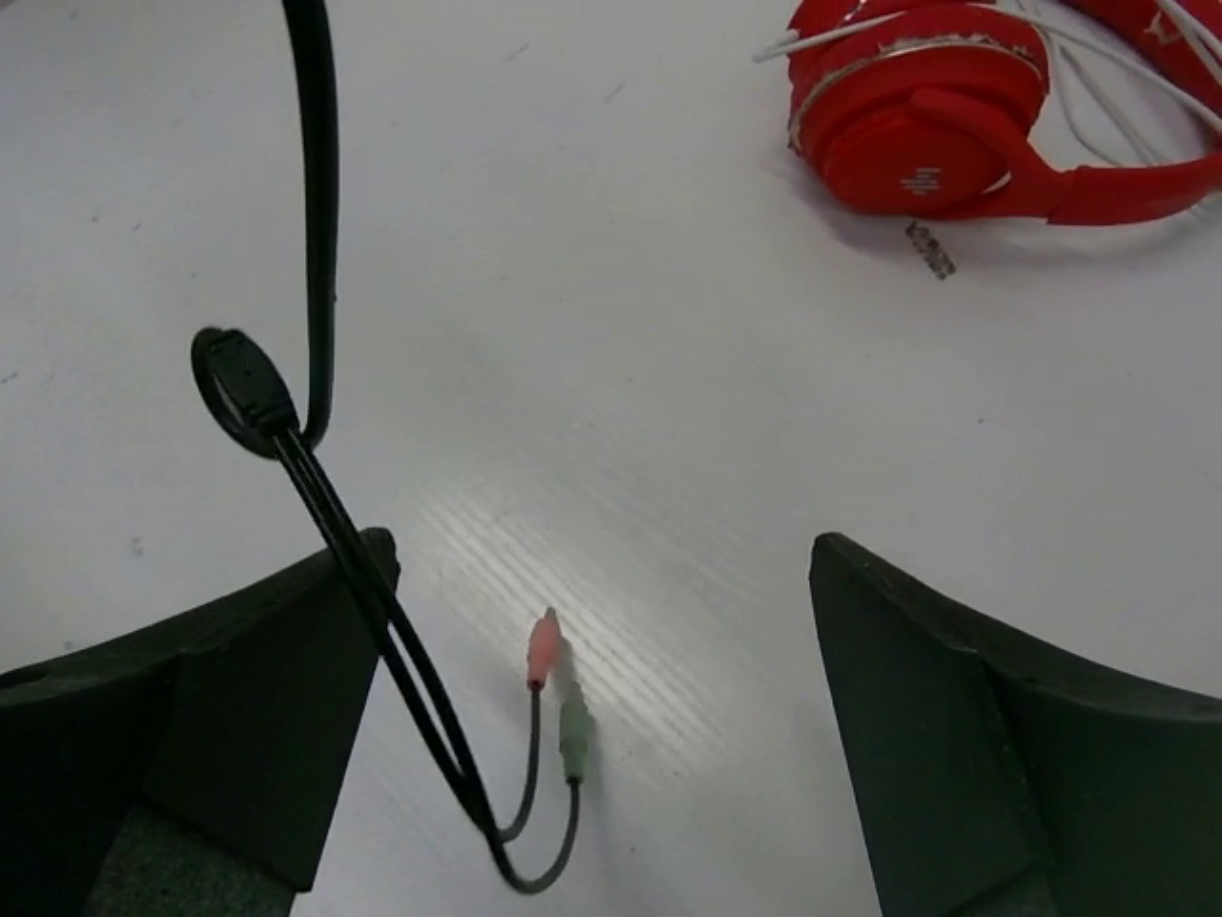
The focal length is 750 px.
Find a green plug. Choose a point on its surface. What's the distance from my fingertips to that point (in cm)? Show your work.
Where the fingertips would meet: at (598, 549), depth ≈ 14.9 cm
Green plug: at (575, 715), depth ≈ 24.1 cm
Forward = object depth - fingertip depth = 24.1 - 14.9 = 9.2 cm
Right of the fingertips ≈ -1.1 cm
Down from the fingertips ≈ 6.5 cm
Total distance = √(forward² + right² + down²) = √(9.2² + (-1.1)² + 6.5²) = 11.3 cm
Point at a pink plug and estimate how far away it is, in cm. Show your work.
Pixel: (545, 635)
Edge pixels: (544, 616), (544, 686)
Span in the image = 686 - 616 = 70 px
True span ≈ 2.3 cm
Depth = focal length · true span / span in the image = 750 · 2.3 / 70 = 24.6 cm
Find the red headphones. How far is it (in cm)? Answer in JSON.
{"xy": [913, 109], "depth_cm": 26.0}
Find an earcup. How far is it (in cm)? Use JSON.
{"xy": [884, 161], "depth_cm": 27.9}
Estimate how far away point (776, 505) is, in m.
0.27
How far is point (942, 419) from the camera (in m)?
0.28
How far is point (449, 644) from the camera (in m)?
0.26
